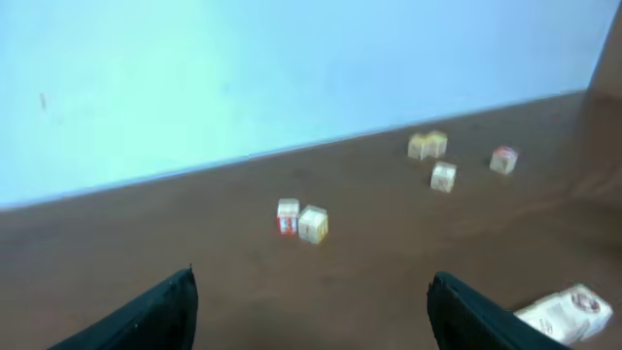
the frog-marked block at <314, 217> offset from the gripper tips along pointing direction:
28.2 cm
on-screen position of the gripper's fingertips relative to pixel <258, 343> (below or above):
above
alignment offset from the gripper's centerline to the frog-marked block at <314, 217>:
right by 0.1 cm, down by 16.2 cm
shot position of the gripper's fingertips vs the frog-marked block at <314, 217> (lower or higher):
lower
